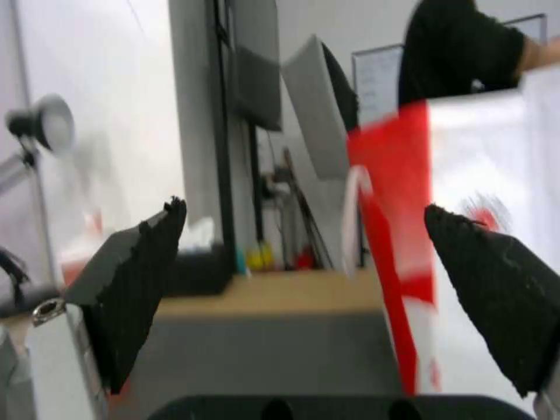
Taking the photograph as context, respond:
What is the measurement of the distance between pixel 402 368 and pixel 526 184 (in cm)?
19.2

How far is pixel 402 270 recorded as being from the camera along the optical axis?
1.013ft

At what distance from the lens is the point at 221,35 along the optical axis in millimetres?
1003

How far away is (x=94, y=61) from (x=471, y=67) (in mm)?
1222

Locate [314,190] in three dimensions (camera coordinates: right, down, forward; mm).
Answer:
(363, -154, 3072)

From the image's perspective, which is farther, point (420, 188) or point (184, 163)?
point (184, 163)

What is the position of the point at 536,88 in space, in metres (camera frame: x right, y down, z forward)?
(0.228, -0.081, 0.248)

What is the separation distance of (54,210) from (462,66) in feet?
4.745

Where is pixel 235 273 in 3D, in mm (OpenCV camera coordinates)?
(-148, 159, 925)

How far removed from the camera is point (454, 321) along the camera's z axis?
0.269 meters

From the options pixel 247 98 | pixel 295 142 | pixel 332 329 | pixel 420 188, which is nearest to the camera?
pixel 420 188

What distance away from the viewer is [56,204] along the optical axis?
99.7cm

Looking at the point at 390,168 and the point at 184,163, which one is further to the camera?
the point at 184,163

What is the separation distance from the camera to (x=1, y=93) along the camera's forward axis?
3.133 ft

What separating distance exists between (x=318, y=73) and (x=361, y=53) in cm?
130.9

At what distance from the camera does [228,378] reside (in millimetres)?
467

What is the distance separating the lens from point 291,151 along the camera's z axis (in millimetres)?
3056

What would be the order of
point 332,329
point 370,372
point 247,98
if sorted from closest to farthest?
point 370,372, point 332,329, point 247,98

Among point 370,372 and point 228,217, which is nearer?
point 370,372

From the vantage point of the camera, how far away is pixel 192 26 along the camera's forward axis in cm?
101.1

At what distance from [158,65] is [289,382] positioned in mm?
819

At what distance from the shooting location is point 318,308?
0.646m

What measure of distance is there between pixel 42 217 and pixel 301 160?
235.7 centimetres
